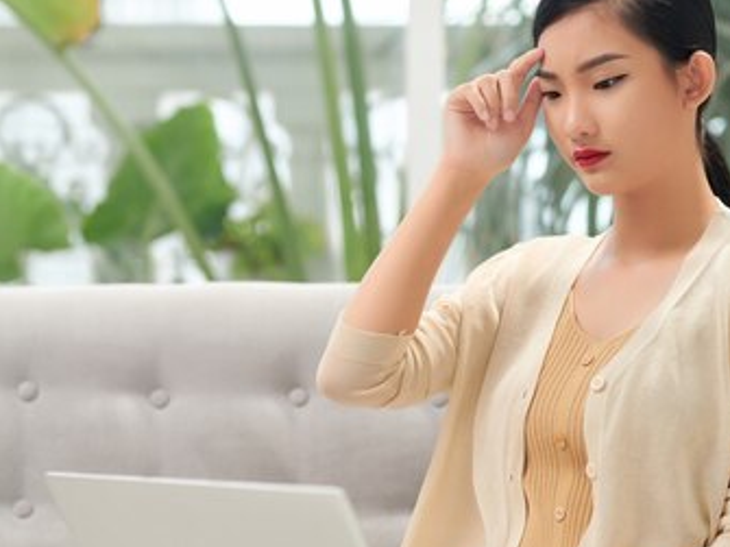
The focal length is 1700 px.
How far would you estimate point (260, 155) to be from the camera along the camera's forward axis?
12.0 ft

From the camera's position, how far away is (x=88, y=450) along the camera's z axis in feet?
7.22

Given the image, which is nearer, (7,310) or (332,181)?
(7,310)

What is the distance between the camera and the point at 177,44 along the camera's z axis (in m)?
3.65

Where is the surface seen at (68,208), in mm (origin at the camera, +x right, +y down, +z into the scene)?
(-627, -138, 3609)

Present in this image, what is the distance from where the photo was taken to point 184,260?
3649mm

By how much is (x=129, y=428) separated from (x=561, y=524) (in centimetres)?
74

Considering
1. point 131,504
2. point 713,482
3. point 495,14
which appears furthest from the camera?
point 495,14

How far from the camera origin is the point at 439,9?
3509 millimetres

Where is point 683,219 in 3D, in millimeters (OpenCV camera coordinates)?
(329, -56, 1765)

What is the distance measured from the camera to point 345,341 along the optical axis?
178 cm

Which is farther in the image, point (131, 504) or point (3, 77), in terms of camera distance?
point (3, 77)

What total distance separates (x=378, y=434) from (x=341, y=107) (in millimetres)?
1513

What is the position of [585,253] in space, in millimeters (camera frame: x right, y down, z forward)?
(240, -21, 1858)

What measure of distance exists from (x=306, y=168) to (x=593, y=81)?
1.97 metres

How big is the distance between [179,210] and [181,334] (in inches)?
53.1

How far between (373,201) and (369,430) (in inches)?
54.4

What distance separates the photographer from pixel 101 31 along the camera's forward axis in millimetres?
3630

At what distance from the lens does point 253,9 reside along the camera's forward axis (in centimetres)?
364

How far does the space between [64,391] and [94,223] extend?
1.39 meters

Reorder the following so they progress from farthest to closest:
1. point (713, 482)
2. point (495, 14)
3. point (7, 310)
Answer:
point (495, 14), point (7, 310), point (713, 482)

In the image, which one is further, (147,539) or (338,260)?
(338,260)

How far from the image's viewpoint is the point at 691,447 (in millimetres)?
1631
